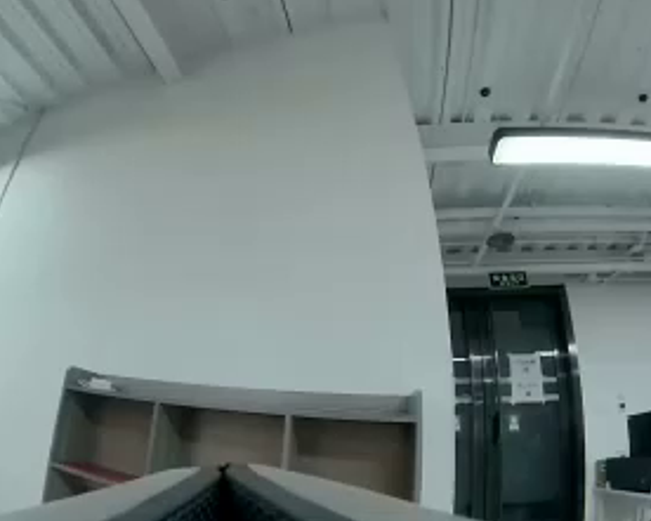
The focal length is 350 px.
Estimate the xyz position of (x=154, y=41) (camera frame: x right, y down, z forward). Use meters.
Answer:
(-0.683, -0.981, 1.306)

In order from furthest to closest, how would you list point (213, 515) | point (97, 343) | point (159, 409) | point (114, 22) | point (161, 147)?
point (114, 22)
point (161, 147)
point (97, 343)
point (159, 409)
point (213, 515)

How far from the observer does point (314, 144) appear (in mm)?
1155

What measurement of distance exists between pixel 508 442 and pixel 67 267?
3631 millimetres

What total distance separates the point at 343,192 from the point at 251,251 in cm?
31.7

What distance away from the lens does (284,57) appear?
4.672 feet

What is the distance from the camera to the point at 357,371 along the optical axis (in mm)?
813

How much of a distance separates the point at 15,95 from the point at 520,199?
350.8 cm

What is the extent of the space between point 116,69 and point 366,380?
1.97m

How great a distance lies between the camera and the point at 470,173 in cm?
244.0

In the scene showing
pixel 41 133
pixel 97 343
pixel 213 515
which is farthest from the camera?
pixel 41 133

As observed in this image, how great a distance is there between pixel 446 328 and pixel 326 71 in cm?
104.5

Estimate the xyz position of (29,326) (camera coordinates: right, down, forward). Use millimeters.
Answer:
(-1046, 227, 968)

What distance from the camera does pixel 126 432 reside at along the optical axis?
768mm

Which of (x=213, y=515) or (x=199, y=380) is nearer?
(x=213, y=515)

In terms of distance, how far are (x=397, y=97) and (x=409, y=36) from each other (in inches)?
25.94

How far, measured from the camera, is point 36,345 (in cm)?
92.9

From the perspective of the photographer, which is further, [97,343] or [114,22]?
[114,22]

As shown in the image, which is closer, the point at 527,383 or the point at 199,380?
the point at 199,380

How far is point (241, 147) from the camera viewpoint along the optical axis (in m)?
1.20

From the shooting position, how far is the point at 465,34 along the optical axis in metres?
1.60

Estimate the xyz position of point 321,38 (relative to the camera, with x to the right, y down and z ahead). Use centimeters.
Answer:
(2.4, -96.0, 145.7)

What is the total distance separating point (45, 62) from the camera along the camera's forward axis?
4.797 feet
